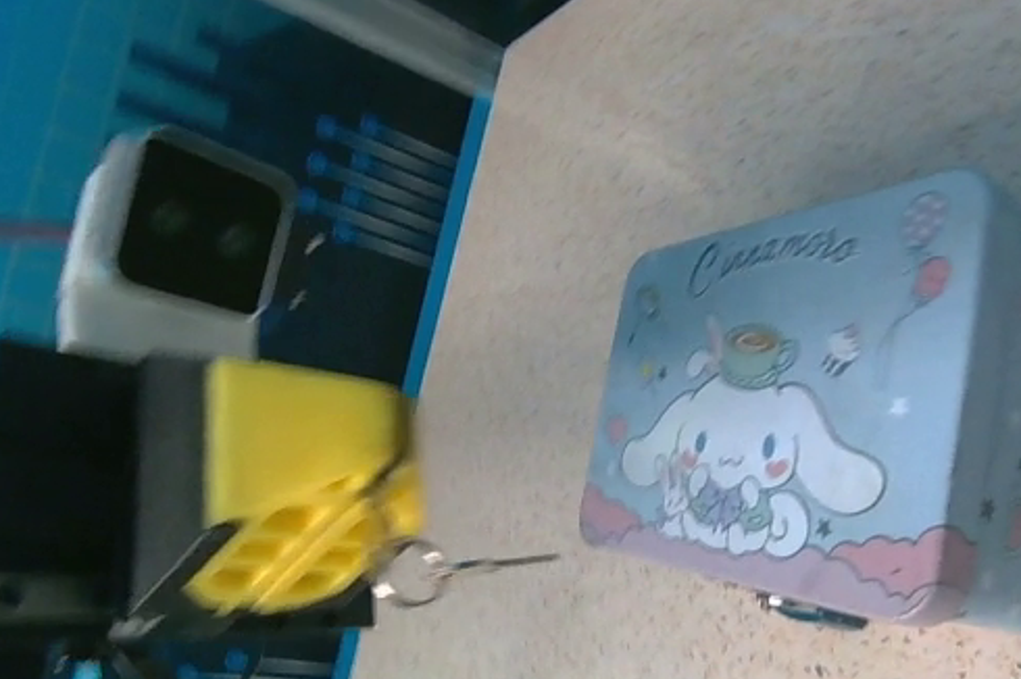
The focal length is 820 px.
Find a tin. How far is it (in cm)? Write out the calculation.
Location: (844, 436)
Opposite edges: (820, 615), (871, 193)
Apparent span = sqrt((871 - 820)**2 + (615 - 193)**2) = 425 px
True span ~ 13.0 cm
Distance = focal length * true span / apparent span = 820 * 13.0 / 425 = 25.1 cm
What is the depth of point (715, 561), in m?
0.276
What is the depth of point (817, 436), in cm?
25.0
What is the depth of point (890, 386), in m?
0.232
